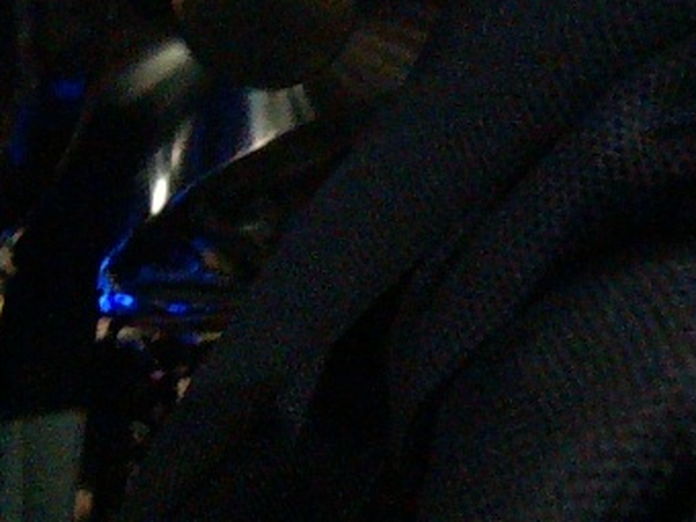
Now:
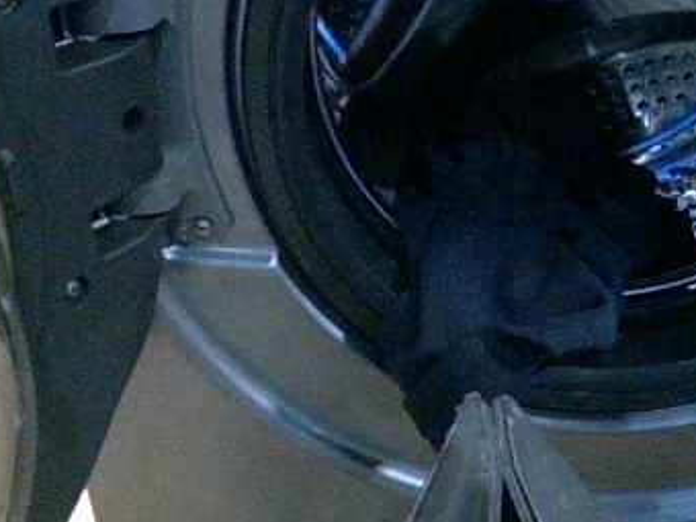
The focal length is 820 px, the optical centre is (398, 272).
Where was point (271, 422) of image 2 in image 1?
out of view
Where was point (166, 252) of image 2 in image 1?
out of view
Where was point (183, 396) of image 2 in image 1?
out of view
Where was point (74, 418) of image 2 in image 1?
out of view
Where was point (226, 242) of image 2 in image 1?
out of view
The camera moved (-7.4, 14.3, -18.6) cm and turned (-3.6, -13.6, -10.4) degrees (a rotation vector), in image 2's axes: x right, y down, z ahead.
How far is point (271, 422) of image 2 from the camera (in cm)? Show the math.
In image 1: out of view, so can't triangulate
Estimated depth ≈ 48.1 cm
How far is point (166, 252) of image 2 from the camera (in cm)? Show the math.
In image 1: out of view, so can't triangulate
Estimated depth ≈ 42.1 cm
